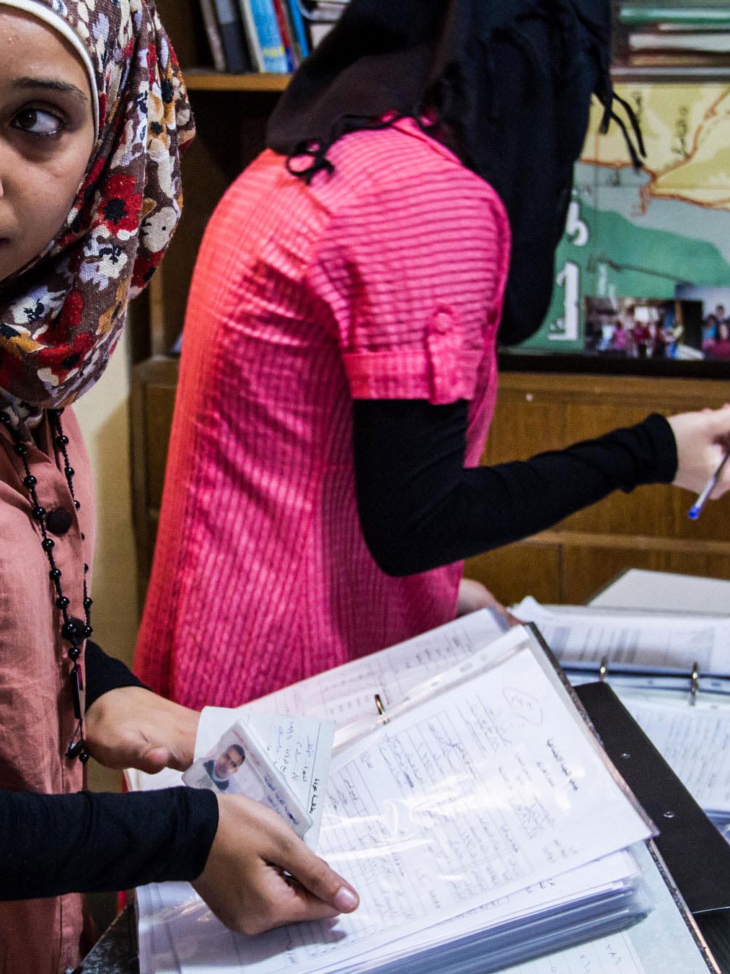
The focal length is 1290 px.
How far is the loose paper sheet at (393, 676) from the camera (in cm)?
121.0
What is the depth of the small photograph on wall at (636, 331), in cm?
237.9
